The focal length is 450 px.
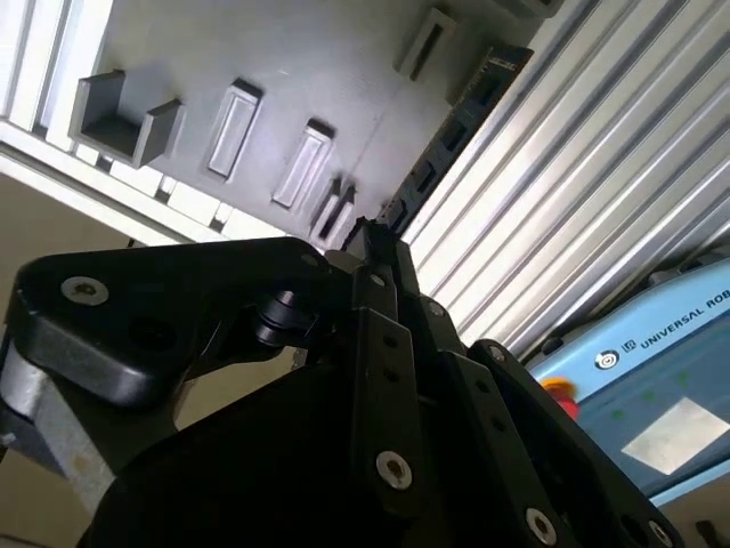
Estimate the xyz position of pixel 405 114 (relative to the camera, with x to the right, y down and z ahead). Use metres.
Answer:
(0.025, -0.094, 0.267)

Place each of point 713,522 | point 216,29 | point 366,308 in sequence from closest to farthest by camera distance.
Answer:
point 366,308 < point 216,29 < point 713,522

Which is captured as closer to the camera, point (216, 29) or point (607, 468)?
point (607, 468)

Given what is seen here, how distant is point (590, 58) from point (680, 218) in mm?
133

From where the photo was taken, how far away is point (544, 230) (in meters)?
0.313

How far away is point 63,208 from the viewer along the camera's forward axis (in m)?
0.305

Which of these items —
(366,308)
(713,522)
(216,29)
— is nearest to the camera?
(366,308)

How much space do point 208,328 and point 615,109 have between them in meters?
0.282

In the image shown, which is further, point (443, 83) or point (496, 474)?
point (443, 83)

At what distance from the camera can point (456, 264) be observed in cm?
32.7

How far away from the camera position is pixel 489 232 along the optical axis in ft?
1.029

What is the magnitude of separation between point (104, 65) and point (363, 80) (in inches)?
5.84

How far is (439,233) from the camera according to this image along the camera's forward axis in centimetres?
31.4

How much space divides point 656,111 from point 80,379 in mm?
323

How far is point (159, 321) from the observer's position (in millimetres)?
73

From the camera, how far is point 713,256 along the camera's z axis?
0.306m

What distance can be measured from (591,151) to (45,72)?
33.5 cm

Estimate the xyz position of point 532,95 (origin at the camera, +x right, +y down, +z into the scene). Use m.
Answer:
(0.101, -0.106, 0.268)

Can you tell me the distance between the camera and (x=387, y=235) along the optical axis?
6.09 inches

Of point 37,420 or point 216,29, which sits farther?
point 216,29

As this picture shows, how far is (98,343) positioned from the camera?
6.4 centimetres

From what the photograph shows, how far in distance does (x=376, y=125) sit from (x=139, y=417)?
0.234 metres

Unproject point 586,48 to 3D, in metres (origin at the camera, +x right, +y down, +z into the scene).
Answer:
(0.128, -0.128, 0.255)
